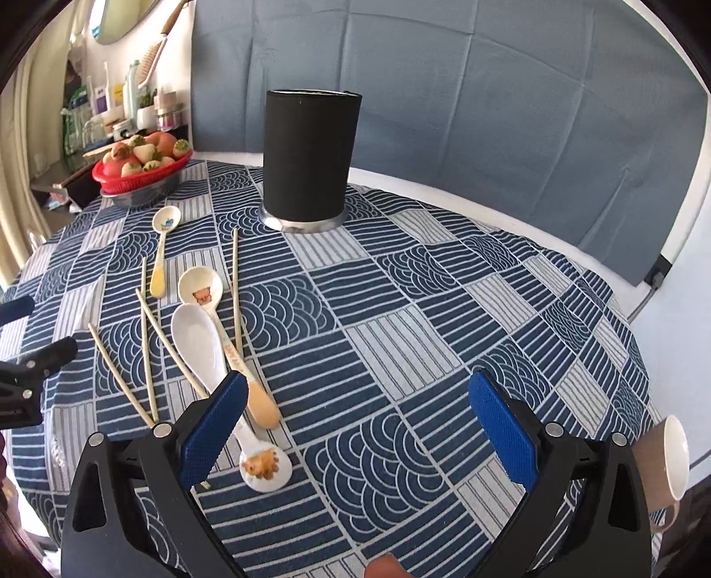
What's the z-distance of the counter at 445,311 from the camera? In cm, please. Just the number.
25.4
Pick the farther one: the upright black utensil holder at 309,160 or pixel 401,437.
upright black utensil holder at 309,160
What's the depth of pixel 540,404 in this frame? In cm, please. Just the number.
19.0
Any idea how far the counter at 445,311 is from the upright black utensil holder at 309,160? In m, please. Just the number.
0.205
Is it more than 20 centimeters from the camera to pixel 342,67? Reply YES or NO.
YES
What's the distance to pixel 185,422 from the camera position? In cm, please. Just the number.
6.7
